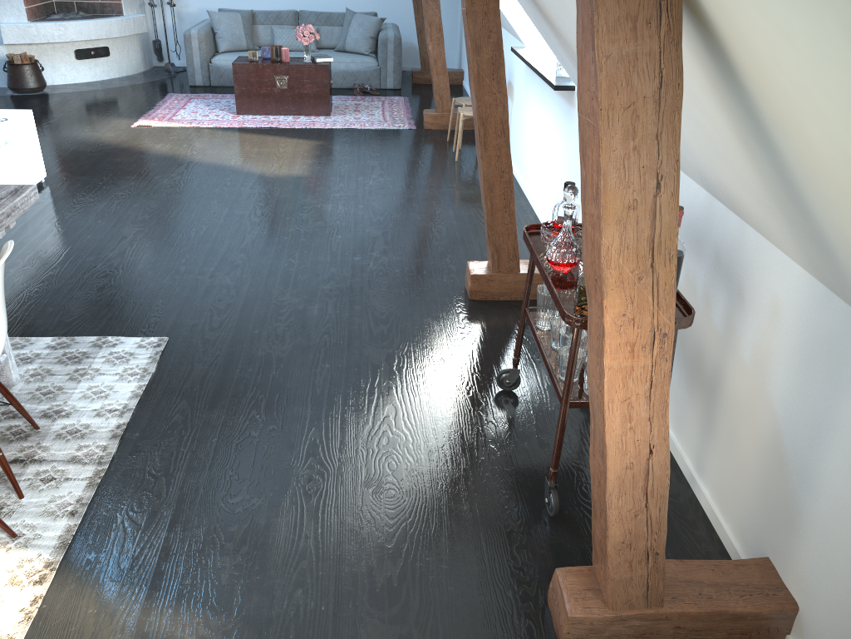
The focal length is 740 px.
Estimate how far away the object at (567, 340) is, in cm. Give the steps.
Endpoints: (566, 324), (566, 355)
True span: about 10.2 cm
Span in the image = 355 - 324 = 31 px
Depth = focal length * true span / span in the image = 740 * 10.2 / 31 = 243.5 cm
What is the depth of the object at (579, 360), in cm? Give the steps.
Endpoints: (563, 345), (563, 381)
True span: about 11.6 cm
Span in the image = 381 - 345 = 36 px
Depth = focal length * true span / span in the image = 740 * 11.6 / 36 = 238.4 cm
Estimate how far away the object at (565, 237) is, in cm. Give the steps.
Endpoints: (567, 181), (566, 272)
True span: about 29.4 cm
Span in the image = sqrt((567 - 566)^2 + (272 - 181)^2) = 91 px
Depth = focal length * true span / span in the image = 740 * 29.4 / 91 = 239.1 cm
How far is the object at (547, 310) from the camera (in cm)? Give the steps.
Endpoints: (544, 283), (542, 330)
True span: about 17.1 cm
Span in the image = sqrt((544 - 542)^2 + (330 - 283)^2) = 47 px
Depth = focal length * true span / span in the image = 740 * 17.1 / 47 = 269.2 cm
